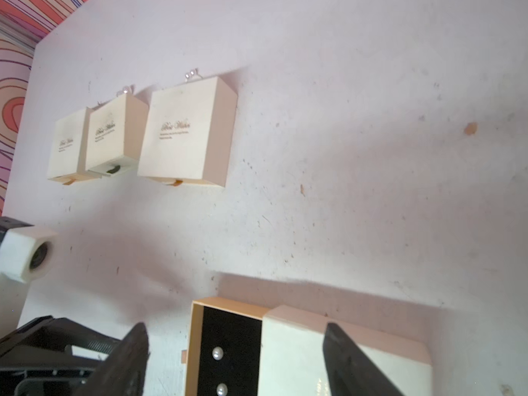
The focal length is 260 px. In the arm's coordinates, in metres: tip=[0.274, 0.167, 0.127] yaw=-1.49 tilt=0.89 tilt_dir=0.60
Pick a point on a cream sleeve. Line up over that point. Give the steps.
Cream sleeve: at (296, 359)
Spot straight below the gripper: (318, 304)
Gap right in the image ≈ -0.007 m
Gap up in the image ≈ -0.027 m
Image right, in the arm's axes = (cos(yaw), sin(yaw)) = (cos(-1.49), sin(-1.49)) = (0.081, -0.997)
Image up, in the arm's axes = (-sin(yaw), cos(yaw)) = (0.997, 0.081)
Move = gap right * image right + gap up * image up = -0.007 * (0.081, -0.997) + (-0.027) * (0.997, 0.081) = (-0.027, 0.005) m
Goal = tip + move = (0.274, 0.167) + (-0.027, 0.005) = (0.247, 0.172) m
Distance to move = sqrt((-0.027)^2 + 0.005^2) = 0.027 m
Lined up to begin with (within 0.02 m)? 0.027 >= 0.02, so no
